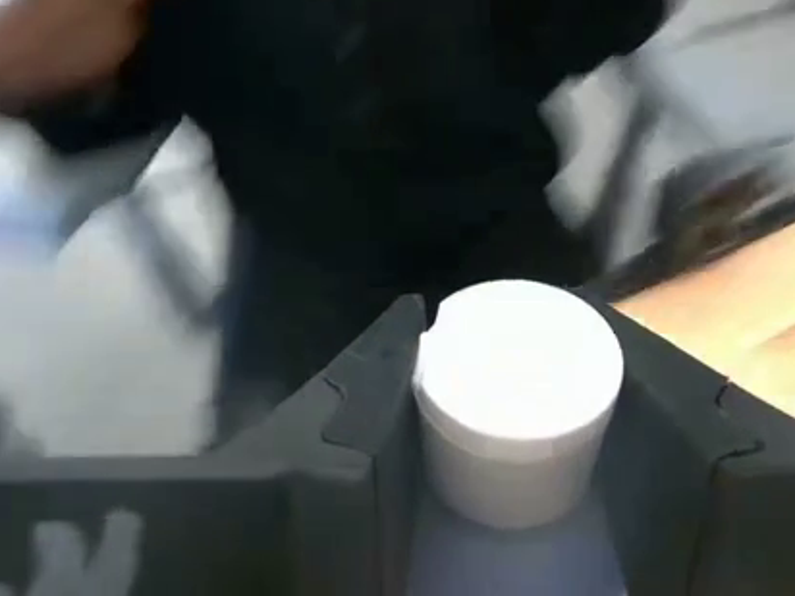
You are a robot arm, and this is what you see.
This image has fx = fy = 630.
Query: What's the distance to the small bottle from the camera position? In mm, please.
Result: around 72 millimeters
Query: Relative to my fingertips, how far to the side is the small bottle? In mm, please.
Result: left 3 millimeters
